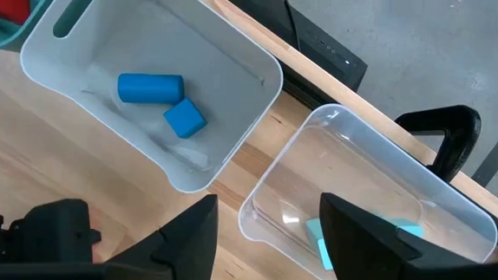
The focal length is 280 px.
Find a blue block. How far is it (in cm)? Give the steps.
Pixel: (183, 116)
Edges: (175, 105), (194, 132)
Size in the image = sqrt((194 - 175)^2 + (132 - 105)^2) = 33 px
True size ≈ 3.4 cm
Depth = focal length * true size / size in the image = 280 * 3.4 / 33 = 28.8 cm
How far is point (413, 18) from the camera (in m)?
1.129
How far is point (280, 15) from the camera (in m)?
0.658
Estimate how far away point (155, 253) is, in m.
0.063
